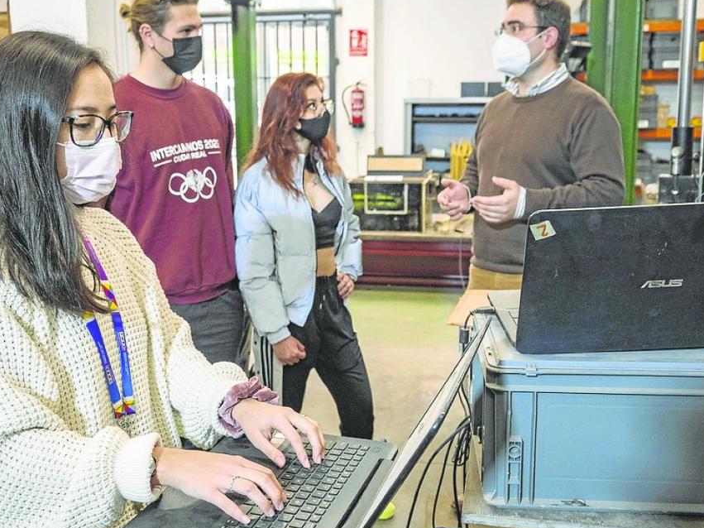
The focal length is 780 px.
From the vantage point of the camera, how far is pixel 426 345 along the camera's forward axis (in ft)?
14.5

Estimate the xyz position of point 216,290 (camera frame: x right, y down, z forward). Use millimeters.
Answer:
(-387, 74, 2222)

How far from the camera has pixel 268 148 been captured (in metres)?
2.29

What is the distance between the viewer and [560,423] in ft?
3.69

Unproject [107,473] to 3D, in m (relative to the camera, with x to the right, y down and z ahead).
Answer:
(-0.29, 0.25, 0.91)

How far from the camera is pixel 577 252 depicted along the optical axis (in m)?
1.06

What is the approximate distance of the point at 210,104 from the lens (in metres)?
2.28

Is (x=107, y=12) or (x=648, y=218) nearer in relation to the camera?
(x=648, y=218)

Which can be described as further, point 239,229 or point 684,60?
point 684,60

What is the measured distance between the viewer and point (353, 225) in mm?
2611

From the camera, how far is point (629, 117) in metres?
3.37

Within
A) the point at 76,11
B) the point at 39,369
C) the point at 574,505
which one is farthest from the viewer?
the point at 76,11

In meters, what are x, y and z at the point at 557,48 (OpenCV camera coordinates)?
(0.61, -0.63, 2.31)

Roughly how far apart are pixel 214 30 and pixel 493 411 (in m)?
7.73

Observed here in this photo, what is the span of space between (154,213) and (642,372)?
1.37 m

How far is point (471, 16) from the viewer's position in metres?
7.40

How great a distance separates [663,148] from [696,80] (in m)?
0.62

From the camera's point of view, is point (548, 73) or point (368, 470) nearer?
point (368, 470)

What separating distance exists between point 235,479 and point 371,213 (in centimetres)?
458

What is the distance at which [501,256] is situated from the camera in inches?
89.8

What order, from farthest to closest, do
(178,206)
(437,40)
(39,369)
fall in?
(437,40)
(178,206)
(39,369)

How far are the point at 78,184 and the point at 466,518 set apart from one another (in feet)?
2.39

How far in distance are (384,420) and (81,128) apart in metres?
2.50
